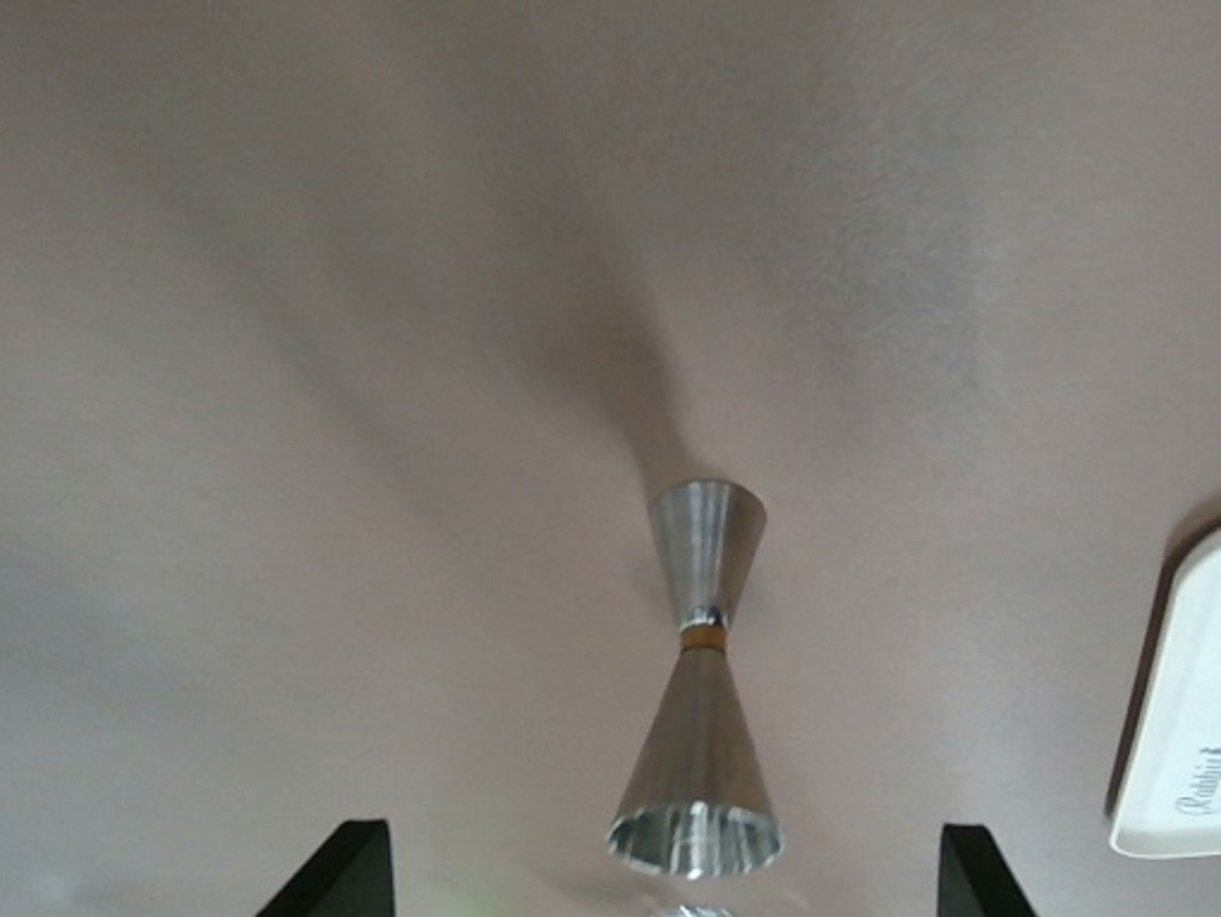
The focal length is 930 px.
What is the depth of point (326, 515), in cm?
32.1
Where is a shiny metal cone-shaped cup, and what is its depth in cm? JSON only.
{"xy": [697, 815], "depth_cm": 25.1}
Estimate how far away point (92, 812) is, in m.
0.535
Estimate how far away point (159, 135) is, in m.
0.214
